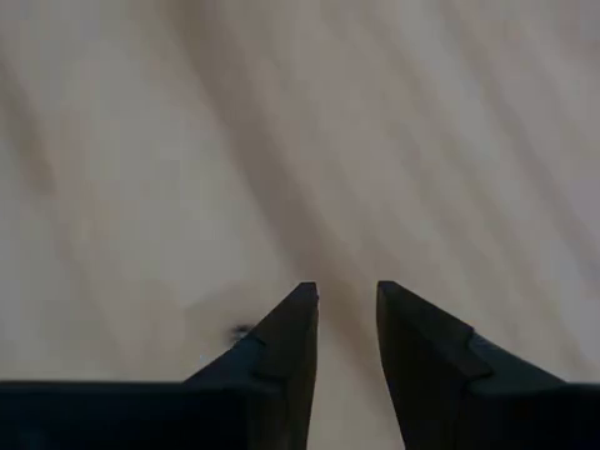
### Kindly provide the distance between the spot at 180,141 and the spot at 10,61. Measure in meters.
0.139 m

### Guess how far the spot at 409,155 is from the lens. Measure in meters.
0.226 m

### Estimate how far from the lens the spot at 519,338 is. Measure in meters.
0.206 m

### How far does the camera sit from the spot at 180,141 (meters)?
0.248 m

### The spot at 418,341 is how far from the spot at 409,155 (meters)?
0.167 m

